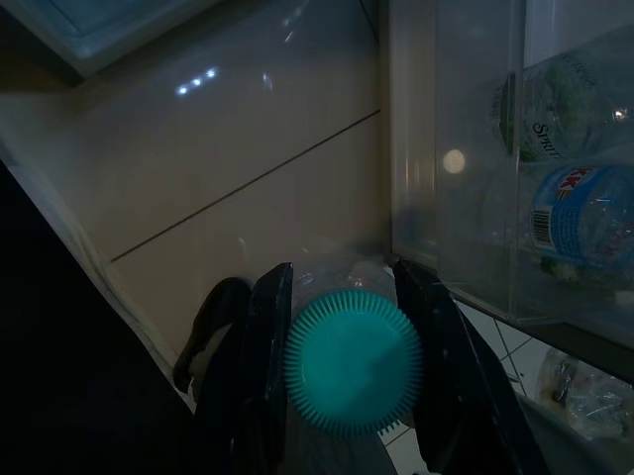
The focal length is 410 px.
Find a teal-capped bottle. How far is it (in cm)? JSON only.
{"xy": [352, 361], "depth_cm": 7.8}
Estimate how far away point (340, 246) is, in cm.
71.5
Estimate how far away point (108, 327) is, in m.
0.652
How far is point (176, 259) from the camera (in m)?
0.649
